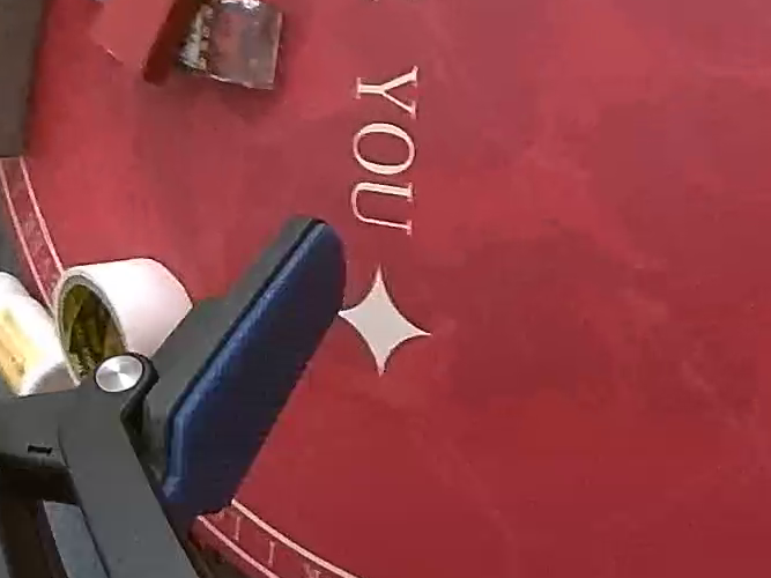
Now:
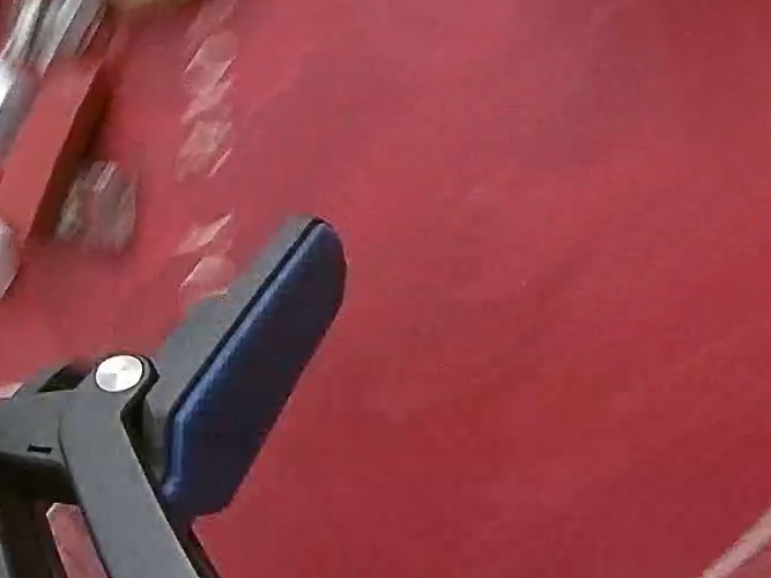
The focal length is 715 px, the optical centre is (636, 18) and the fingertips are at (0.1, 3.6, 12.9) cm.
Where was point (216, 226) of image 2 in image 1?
[397, 78]
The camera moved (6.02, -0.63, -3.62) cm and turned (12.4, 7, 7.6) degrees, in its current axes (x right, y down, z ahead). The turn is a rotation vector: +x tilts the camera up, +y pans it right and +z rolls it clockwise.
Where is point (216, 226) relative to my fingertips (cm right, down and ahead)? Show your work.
Match in image 1: (397, 78)
Lens distortion: too large to triangulate
Depth by eye ≈ 19.3 cm
Right of the camera ≈ -13.4 cm
Down from the camera ≈ 6.6 cm
From the fingertips = (right, down, depth) - fingertips = (-13.4, 6.6, 19.3) - (0.1, 3.6, 12.9) = (-13.5, 3.0, 6.4) cm
Between the fingers? no
